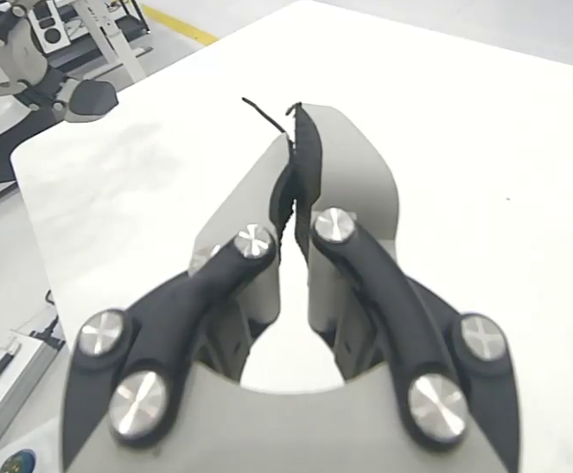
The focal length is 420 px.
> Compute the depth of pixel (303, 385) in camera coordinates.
30 cm
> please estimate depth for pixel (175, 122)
53 cm
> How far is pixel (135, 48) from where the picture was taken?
224 cm
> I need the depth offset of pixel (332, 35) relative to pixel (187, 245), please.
18 cm
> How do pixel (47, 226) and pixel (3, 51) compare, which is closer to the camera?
Pixel (3, 51)
